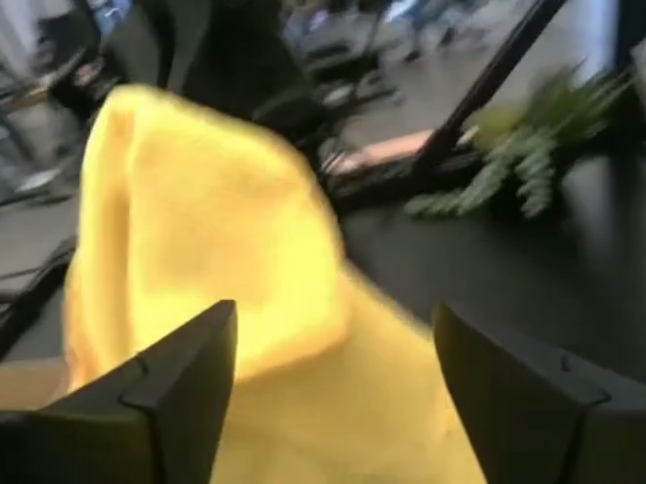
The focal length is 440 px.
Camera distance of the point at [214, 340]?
Roughly 83mm.
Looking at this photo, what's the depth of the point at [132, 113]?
Roughly 138mm.
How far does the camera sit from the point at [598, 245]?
Roughly 366mm.
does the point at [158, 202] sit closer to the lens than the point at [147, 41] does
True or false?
True.
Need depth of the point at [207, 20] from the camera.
Roughly 166mm.
